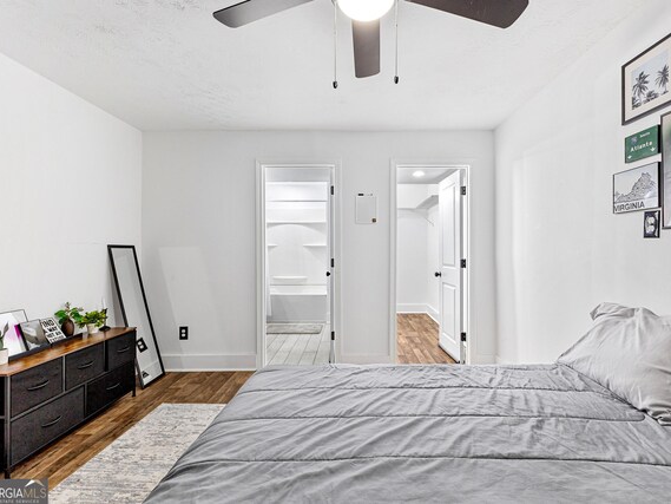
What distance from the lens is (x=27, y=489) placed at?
1.97m

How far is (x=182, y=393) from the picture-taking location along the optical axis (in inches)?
137

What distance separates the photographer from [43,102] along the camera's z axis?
2872 millimetres

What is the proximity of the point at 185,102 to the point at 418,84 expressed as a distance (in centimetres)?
195

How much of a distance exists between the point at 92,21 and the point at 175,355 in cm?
311

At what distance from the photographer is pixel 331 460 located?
3.52 feet

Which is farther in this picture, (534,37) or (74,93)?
(74,93)

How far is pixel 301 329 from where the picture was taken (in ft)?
19.7

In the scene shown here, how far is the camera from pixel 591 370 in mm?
1635

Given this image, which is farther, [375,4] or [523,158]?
[523,158]

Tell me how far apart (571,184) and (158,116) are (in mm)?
3568

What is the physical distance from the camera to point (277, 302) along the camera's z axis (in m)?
6.41

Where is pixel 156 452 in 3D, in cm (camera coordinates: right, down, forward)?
(-112, 126, 242)

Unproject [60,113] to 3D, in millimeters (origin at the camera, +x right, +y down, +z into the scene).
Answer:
(-2144, -1080, 3052)

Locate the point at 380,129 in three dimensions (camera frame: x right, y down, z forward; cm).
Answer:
(47, -128, 395)

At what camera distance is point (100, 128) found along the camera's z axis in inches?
139

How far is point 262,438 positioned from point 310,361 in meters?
3.31

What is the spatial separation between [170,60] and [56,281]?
189 cm

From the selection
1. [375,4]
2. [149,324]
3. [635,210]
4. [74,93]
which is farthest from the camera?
[149,324]

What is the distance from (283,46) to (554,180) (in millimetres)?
2121

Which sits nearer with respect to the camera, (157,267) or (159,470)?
(159,470)

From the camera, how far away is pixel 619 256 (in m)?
2.10

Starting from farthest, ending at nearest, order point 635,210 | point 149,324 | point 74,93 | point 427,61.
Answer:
point 149,324 → point 74,93 → point 427,61 → point 635,210
